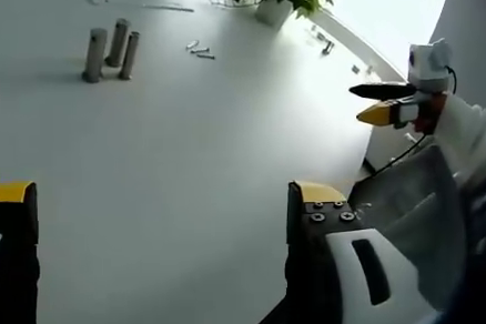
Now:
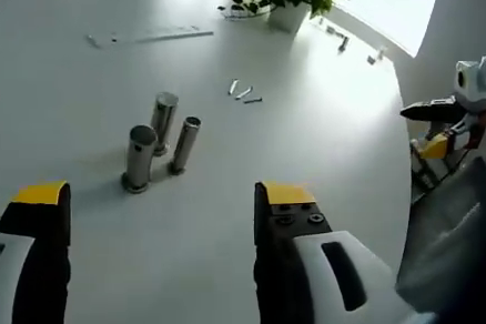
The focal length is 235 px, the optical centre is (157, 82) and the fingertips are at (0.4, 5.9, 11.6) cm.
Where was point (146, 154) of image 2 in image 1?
[99, 49]
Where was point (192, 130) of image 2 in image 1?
[134, 39]
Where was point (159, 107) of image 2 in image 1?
[117, 25]
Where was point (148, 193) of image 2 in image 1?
[99, 85]
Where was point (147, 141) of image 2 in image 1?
[100, 37]
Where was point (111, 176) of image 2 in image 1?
[73, 71]
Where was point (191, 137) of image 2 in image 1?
[133, 44]
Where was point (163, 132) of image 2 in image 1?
[119, 48]
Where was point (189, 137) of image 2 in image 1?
[132, 45]
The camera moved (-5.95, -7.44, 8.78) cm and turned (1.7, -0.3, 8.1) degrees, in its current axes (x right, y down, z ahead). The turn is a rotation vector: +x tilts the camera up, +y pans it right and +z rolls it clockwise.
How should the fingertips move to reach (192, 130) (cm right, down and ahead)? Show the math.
Same point in image 1: (134, 39)
Lens distortion: small
Without the rotation = (134, 39) rotated by (-1.7, 0.3, -8.1) degrees = (130, 50)
Parallax in y = 50 - 130 = -80 px
Pixels from centre = 50 - 82 = -32 px
Depth = (focal length · move down - pixels from centre · move ahead) / parallax = (235 · (-7.44) - (-32) · 8.78) / (-80) = (-1748.4 - (-280.96)) / (-80) = -1467.44 / (-80) = 18.3 cm
Right of the camera = (x - centre x) · depth / focal length = (192 - 157) · 18.3 / 235 = 2.7 cm
Down from the camera = (y - centre y) · depth / focal length = (130 - 82) · 18.3 / 235 = 3.7 cm
From the fingertips = (right, down, depth) - fingertips = (2.7, 3.7, 18.3) - (0.4, 5.9, 11.6) = (2.3, -2.2, 6.7) cm
Is that point where the fingertips would close? no
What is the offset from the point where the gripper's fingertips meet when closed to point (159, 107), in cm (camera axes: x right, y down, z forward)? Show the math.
Same point in image 1: (117, 25)
Lens distortion: small
Without the rotation = (117, 25) rotated by (-1.7, 0.3, -8.1) degrees = (111, 38)
Parallax in y = 38 - 107 = -69 px
Pixels from centre = 38 - 82 = -44 px
Depth = (focal length · move down - pixels from centre · move ahead) / parallax = (235 · (-7.44) - (-44) · 8.78) / (-69) = (-1748.4 - (-386.32)) / (-69) = -1362.08 / (-69) = 19.7 cm
Right of the camera = (x - centre x) · depth / focal length = (159 - 157) · 19.7 / 235 = 0.2 cm
Down from the camera = (y - centre y) · depth / focal length = (107 - 82) · 19.7 / 235 = 2.1 cm
From the fingertips = (right, down, depth) - fingertips = (0.2, 2.1, 19.7) - (0.4, 5.9, 11.6) = (-0.2, -3.8, 8.1) cm
Is that point where the fingertips would close? no
